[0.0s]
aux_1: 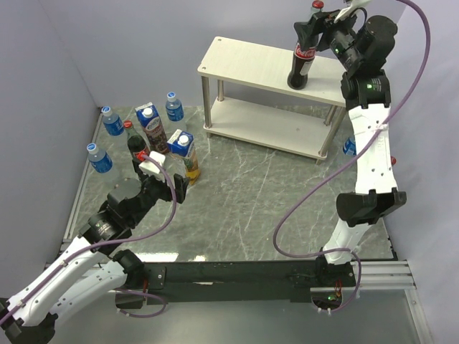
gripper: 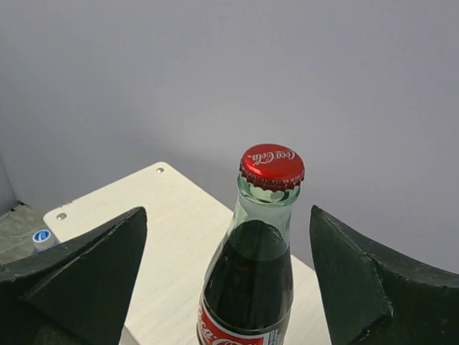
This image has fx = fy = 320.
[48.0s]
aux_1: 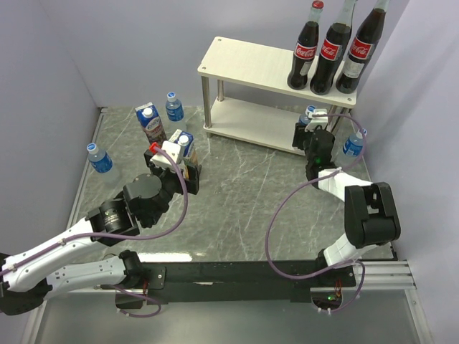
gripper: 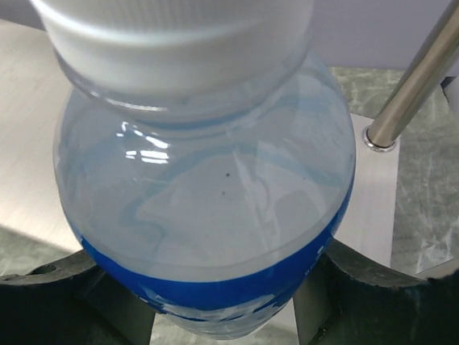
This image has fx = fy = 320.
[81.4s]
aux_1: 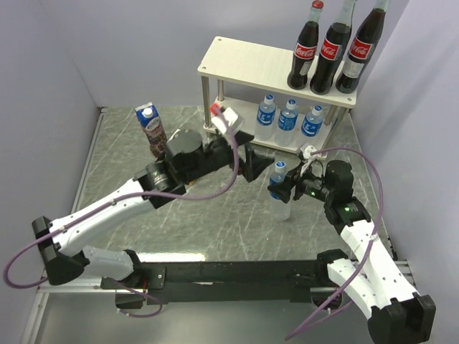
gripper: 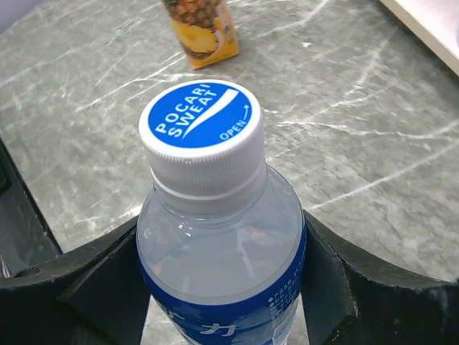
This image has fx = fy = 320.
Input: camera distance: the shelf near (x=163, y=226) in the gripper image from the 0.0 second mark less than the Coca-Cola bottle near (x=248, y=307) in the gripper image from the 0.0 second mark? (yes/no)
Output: No.
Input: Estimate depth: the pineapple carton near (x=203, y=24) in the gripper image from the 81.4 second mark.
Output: 38.4 cm.
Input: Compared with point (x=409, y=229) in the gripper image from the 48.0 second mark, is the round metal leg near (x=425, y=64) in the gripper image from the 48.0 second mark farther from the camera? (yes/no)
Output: No.
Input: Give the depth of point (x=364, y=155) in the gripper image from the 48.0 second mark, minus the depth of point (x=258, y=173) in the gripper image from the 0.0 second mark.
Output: 14.7 cm.
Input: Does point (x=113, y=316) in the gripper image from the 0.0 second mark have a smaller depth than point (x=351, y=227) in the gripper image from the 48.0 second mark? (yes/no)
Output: Yes.
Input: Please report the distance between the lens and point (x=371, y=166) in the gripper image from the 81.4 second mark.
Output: 33.8 cm.
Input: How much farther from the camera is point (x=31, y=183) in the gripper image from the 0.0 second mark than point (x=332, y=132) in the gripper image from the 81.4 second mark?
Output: 50.0 cm.
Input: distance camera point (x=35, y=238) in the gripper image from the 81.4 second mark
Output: 41.4 cm.
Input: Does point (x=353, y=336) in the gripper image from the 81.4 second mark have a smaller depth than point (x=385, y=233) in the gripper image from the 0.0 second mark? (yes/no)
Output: Yes.
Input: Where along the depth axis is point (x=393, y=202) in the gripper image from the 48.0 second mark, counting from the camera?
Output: 25.3 cm.
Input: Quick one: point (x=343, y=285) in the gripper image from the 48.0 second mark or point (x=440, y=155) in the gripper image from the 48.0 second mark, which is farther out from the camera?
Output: Point (x=440, y=155) in the gripper image from the 48.0 second mark.
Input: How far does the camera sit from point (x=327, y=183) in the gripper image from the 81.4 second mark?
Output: 34.4 cm.
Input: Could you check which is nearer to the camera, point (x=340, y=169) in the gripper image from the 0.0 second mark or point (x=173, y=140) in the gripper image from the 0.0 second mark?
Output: Point (x=340, y=169) in the gripper image from the 0.0 second mark.
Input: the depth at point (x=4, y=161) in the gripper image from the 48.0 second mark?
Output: 26.4 cm.
